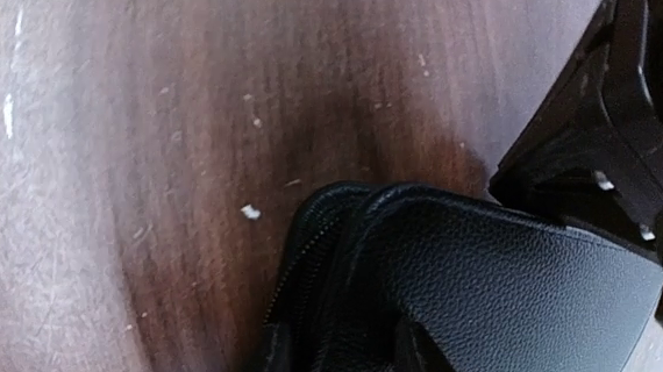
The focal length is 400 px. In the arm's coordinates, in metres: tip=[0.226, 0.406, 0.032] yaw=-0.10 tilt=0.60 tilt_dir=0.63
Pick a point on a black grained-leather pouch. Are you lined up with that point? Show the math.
Black grained-leather pouch: pixel (426, 298)
Spot straight below the gripper: (343, 341)
Gap right in the picture ≈ 0.023 m
Gap up in the picture ≈ 0.008 m
Picture right, in the arm's axes = (cos(yaw), sin(yaw)) = (cos(-0.10), sin(-0.10)) = (0.995, -0.100)
Picture up, in the arm's axes = (-sin(yaw), cos(yaw)) = (0.100, 0.995)
Move = gap right × picture right + gap up × picture up = 0.023 × (0.995, -0.100) + 0.008 × (0.100, 0.995) = (0.024, 0.006) m
Target = tip + move = (0.226, 0.406) + (0.024, 0.006) = (0.250, 0.412) m
Length of the move = √(0.024² + 0.006²) = 0.025 m
Lined up (within 0.02 m)? 0.025 ≥ 0.02, so no
